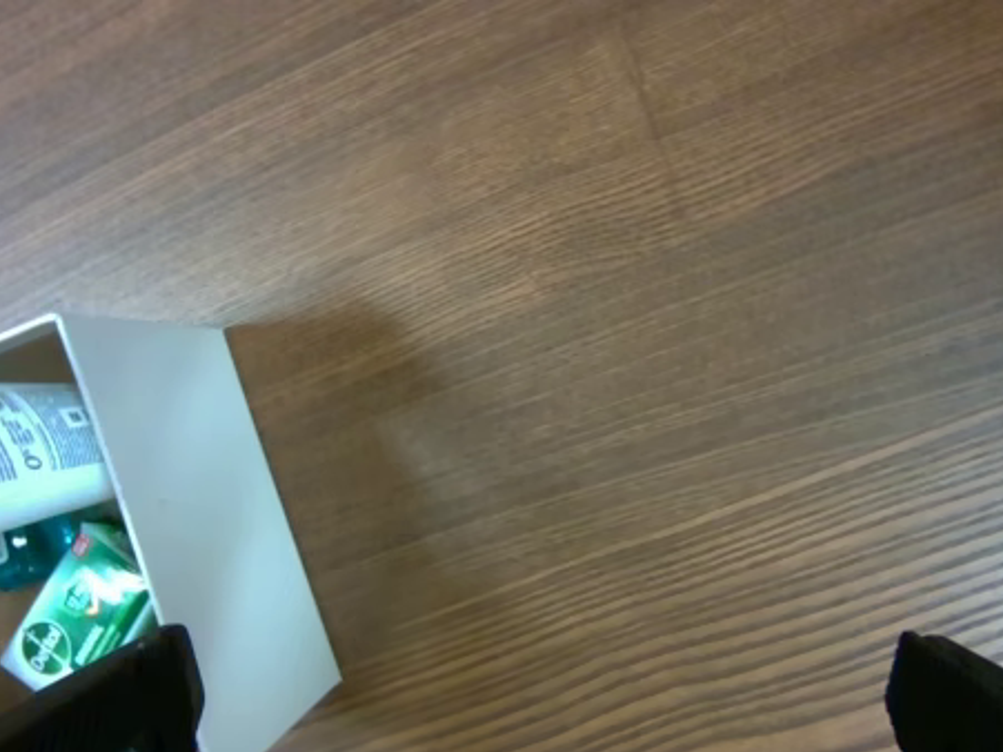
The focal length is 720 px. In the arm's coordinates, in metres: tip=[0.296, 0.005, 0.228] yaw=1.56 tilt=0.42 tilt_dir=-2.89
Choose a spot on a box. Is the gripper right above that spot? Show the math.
Box: pixel (152, 368)
Spot straight below the gripper: (624, 462)
Offset right in the image ~ -0.194 m
Offset up in the image ~ 0.041 m
Image right, in the arm's axes = (cos(yaw), sin(yaw)) = (cos(1.56), sin(1.56)) = (0.011, 1.000)
Image up, in the arm's axes = (-sin(yaw), cos(yaw)) = (-1.000, 0.011)
Move = offset right * image right + offset up * image up = -0.194 * (0.011, 1.000) + 0.041 * (-1.000, 0.011) = (-0.043, -0.194) m
Target = tip + move = (0.296, 0.005) + (-0.043, -0.194) = (0.253, -0.189) m
Distance to move = sqrt((-0.043)**2 + (-0.194)**2) = 0.199 m
Lined up (within 0.02 m)? 0.199 >= 0.02, so no
